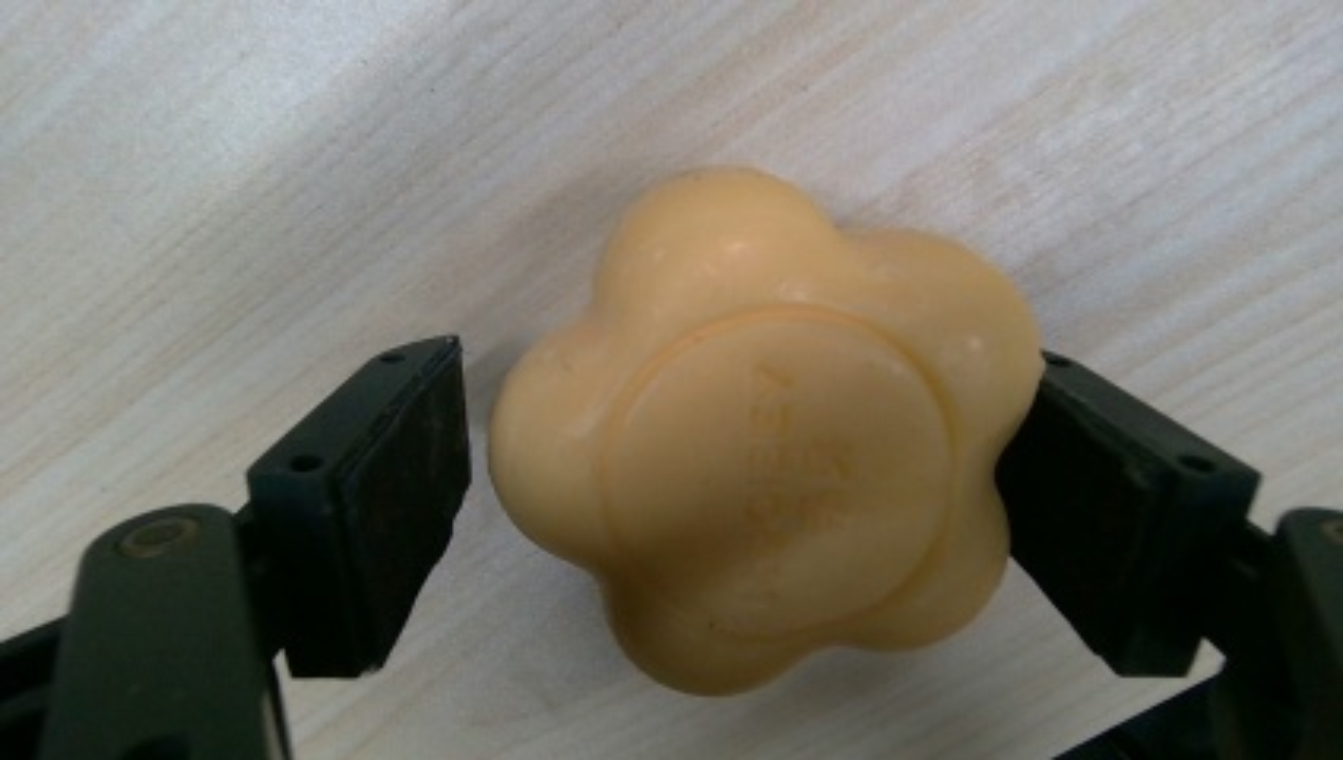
[request] Let me know whether the soap @ [752, 429] exceeds 10 centimetres in width. (Y/N)
[reply] N
[request] How far does the soap @ [752, 429] lie from the point of view of this shot, in cm?
[reply] The range from the camera to the soap @ [752, 429] is 6.8 centimetres.
